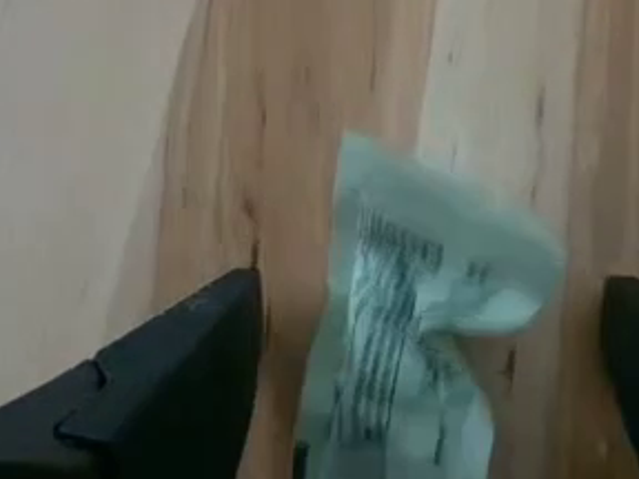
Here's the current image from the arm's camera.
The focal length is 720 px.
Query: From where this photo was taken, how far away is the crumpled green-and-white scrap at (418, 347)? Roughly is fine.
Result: approx. 10 centimetres
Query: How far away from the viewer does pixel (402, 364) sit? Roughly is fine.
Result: approx. 10 centimetres
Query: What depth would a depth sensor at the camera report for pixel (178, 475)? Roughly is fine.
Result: approx. 8 centimetres
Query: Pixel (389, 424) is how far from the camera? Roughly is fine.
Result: approx. 10 centimetres
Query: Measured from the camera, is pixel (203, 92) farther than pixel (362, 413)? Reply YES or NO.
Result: YES
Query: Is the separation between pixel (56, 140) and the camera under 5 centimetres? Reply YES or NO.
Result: NO
